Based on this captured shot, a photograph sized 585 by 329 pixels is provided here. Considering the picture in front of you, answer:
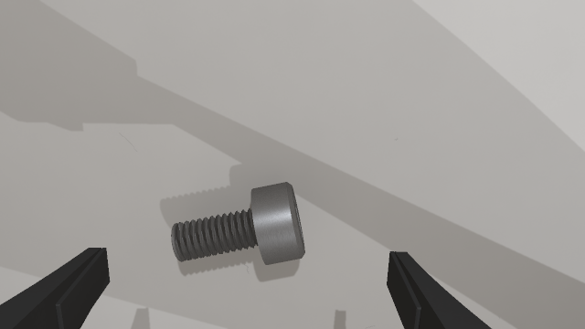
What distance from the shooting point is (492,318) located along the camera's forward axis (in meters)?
0.264

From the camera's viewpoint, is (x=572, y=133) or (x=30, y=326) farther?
(x=572, y=133)

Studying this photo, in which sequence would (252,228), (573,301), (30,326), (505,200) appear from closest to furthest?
1. (30,326)
2. (252,228)
3. (505,200)
4. (573,301)

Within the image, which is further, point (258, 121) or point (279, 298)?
point (279, 298)

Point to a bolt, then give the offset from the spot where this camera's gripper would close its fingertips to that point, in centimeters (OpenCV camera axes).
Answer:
(240, 229), offset (-1.0, -0.2, 6.5)

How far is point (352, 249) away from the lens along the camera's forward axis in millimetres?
247

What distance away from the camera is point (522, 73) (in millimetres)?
219

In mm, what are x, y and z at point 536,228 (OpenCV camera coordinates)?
(134, 36, 246)

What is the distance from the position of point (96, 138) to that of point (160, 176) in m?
0.036

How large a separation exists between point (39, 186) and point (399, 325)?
21.4 centimetres

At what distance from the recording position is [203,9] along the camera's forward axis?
206 mm

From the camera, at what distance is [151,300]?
25.3 centimetres

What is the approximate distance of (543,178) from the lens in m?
0.237

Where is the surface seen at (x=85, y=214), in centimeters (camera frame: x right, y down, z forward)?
(-11.0, 2.6, 23.6)

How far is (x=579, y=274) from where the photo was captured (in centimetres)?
25.6

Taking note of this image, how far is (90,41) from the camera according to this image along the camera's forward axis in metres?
0.209

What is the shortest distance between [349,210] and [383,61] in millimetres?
79

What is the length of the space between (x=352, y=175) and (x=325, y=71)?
5.5 centimetres
